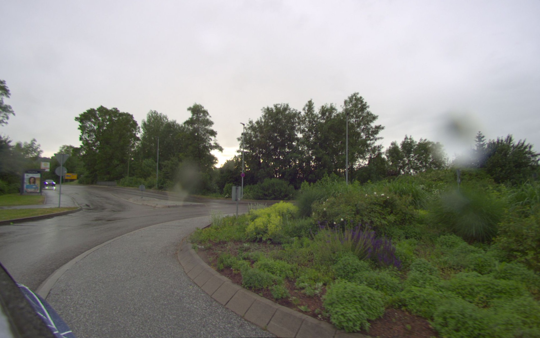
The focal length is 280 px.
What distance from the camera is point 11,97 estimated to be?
42185mm

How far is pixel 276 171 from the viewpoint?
31922 millimetres

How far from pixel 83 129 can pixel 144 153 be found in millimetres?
14482

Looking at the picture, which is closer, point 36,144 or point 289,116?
point 289,116

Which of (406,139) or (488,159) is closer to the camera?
(488,159)

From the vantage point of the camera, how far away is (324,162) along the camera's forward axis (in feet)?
97.2

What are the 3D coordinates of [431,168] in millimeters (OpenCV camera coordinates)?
(23638, 32, 39950)

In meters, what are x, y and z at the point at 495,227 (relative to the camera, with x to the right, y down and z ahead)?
(4.32, 1.08, 5.28)

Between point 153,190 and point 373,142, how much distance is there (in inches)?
1361

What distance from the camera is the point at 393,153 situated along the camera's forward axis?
41363 mm

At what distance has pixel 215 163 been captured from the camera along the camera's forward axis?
40.4 metres

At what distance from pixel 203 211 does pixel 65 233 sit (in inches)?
349

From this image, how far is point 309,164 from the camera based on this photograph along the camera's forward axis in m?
30.4

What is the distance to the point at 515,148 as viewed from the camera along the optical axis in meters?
32.9

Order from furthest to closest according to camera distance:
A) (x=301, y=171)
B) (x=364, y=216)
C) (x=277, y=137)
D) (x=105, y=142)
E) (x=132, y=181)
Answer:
1. (x=105, y=142)
2. (x=132, y=181)
3. (x=277, y=137)
4. (x=301, y=171)
5. (x=364, y=216)

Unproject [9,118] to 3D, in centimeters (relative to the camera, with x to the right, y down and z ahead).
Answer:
(-3976, -748, 4344)

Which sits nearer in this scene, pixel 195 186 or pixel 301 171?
pixel 301 171

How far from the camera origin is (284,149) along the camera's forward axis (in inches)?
1263

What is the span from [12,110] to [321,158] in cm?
4515

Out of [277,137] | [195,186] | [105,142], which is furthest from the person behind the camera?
[105,142]

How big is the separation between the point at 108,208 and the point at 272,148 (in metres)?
17.2

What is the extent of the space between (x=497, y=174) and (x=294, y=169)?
933 inches

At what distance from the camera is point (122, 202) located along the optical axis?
88.0ft
